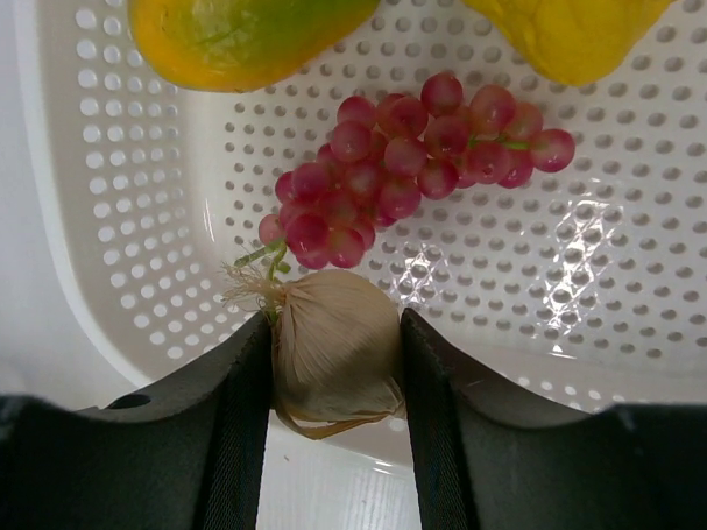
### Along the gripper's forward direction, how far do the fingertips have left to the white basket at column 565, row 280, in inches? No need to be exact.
2 in.

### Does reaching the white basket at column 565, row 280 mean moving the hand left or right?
Right.

